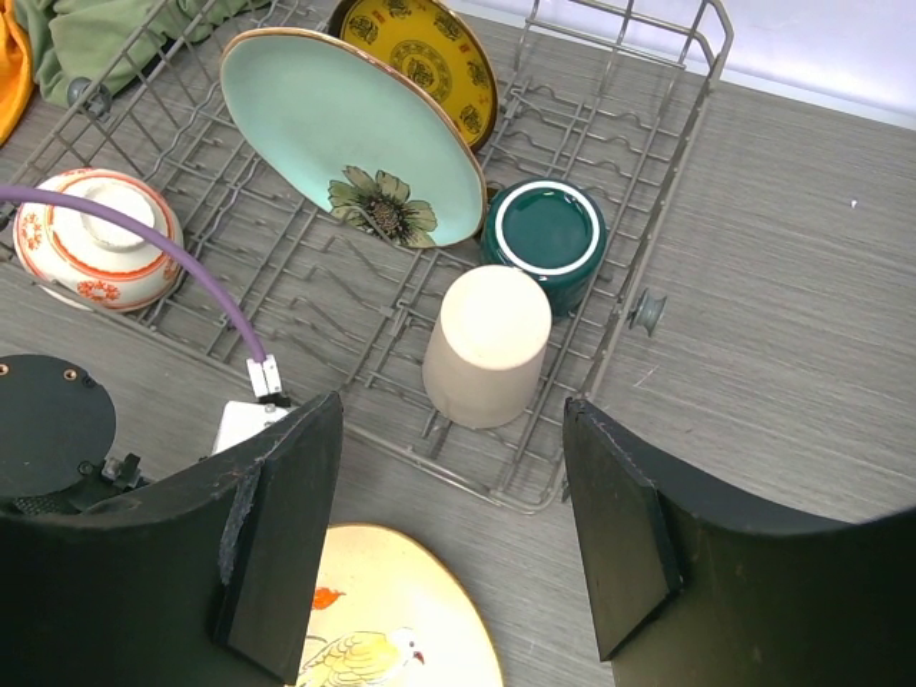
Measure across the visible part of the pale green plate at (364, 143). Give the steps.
Actual size ≈ 19.3 cm
Edges: (226, 51), (482, 222)
Apparent size = sqrt((482 - 226)^2 + (222 - 51)^2) = 308 px
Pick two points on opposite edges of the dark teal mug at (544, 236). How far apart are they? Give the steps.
Actual size ≈ 8.5 cm
Edges: (493, 197), (593, 273)
Apparent size = sqrt((593 - 493)^2 + (273 - 197)^2) = 126 px
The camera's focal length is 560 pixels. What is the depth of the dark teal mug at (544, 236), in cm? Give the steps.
Depth = focal length * actual size / apparent size = 560 * 8.5 / 126 = 37.8 cm
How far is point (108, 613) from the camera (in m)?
0.06
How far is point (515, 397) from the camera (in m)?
0.35
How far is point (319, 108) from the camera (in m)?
0.37
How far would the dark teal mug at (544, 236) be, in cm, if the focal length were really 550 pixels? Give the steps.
Depth = focal length * actual size / apparent size = 550 * 8.5 / 126 = 37.1 cm
